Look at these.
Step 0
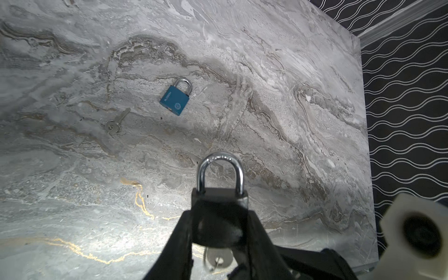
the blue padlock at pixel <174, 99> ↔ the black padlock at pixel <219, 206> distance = 21 cm
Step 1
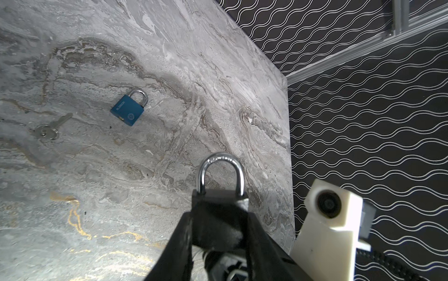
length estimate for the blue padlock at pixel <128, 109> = 6 cm
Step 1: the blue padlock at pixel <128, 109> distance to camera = 26 cm
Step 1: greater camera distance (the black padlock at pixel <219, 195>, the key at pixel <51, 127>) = the key
